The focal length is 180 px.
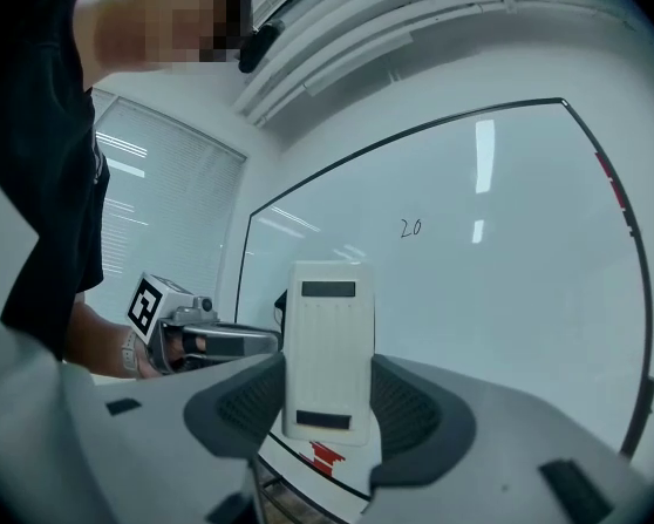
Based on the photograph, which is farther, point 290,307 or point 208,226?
point 208,226

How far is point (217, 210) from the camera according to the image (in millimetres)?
1106

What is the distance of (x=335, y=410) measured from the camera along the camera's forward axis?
0.081 meters

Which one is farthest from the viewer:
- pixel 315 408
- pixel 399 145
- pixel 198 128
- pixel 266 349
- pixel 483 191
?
pixel 198 128

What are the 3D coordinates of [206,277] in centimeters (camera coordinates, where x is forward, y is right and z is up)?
(102.2, -78.3, -9.5)

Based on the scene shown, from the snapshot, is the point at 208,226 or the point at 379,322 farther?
the point at 208,226

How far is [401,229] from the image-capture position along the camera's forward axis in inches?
13.88

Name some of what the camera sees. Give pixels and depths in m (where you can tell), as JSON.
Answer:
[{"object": "white eraser", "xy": [329, 351], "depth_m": 0.092}, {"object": "big whiteboard", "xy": [501, 263]}]

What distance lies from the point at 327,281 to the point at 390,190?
1.219 feet

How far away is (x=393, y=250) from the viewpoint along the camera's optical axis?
353mm

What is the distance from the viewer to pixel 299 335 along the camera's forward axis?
96 mm

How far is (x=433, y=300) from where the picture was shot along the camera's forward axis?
28.2 cm

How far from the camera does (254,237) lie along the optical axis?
0.793m

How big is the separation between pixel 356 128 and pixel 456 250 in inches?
43.28

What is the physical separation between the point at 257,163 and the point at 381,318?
1.556 meters

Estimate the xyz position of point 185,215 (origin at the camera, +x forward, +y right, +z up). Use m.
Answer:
(0.951, -0.911, 0.310)

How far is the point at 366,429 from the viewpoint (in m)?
0.076

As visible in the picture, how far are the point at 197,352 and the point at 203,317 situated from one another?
61 millimetres
